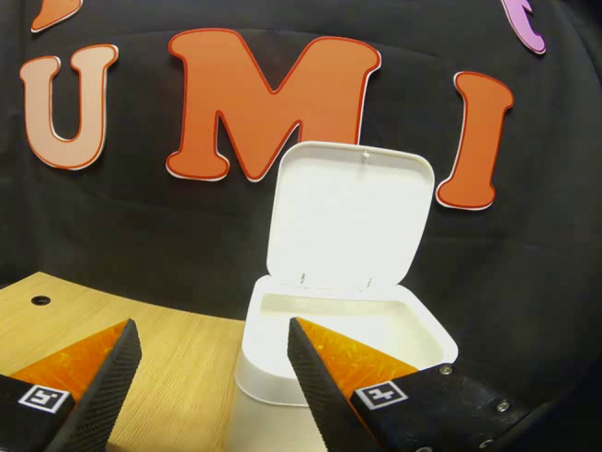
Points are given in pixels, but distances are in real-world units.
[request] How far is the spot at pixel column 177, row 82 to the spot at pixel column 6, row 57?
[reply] About 49.3 cm.
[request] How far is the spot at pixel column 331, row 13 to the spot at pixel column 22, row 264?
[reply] About 99.0 cm.
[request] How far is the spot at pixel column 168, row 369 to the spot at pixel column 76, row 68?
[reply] About 68.4 cm.
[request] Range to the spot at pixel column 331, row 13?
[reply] About 37.1 cm.
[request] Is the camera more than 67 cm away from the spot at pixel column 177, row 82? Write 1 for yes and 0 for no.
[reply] 0
